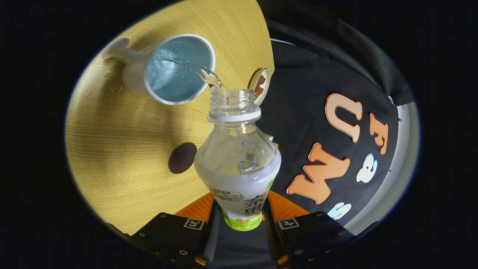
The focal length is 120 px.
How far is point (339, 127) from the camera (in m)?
0.558
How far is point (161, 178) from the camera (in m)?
0.272
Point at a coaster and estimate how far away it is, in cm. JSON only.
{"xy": [182, 157], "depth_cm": 33.1}
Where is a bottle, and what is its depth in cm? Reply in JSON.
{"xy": [237, 160], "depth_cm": 7.1}
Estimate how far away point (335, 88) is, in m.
0.574
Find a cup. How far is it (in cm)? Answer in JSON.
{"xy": [175, 71], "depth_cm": 15.3}
